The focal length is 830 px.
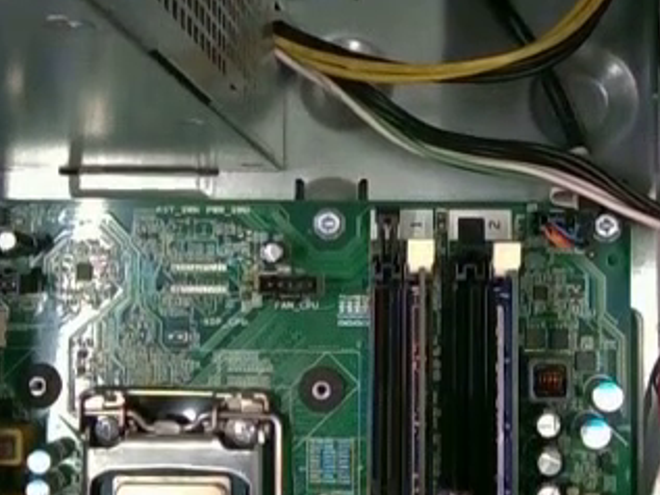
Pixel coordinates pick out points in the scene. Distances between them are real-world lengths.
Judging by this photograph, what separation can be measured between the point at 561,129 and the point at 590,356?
62 millimetres

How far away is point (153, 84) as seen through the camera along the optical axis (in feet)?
0.401

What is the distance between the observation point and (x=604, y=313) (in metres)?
0.213

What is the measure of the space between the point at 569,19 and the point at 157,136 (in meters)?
0.095

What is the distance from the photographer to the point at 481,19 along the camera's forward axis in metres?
0.228

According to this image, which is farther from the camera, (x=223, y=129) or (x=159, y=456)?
(x=159, y=456)

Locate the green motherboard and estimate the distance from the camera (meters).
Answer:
(209, 298), 0.222 meters

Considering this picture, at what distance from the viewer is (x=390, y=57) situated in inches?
9.07

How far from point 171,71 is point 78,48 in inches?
0.64

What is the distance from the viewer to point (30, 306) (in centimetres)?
22.5

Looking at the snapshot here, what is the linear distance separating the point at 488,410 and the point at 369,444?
0.033 m

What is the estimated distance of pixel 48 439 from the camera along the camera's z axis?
222mm

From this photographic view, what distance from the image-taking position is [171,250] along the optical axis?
0.223 metres

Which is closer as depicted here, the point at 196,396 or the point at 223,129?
the point at 223,129

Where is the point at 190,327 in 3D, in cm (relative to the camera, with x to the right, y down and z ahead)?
(-3.7, 2.1, 22.2)

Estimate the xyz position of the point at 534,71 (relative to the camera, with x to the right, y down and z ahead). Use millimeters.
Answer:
(49, -42, 193)

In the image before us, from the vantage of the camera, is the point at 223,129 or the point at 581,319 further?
the point at 581,319

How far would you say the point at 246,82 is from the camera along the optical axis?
0.173m
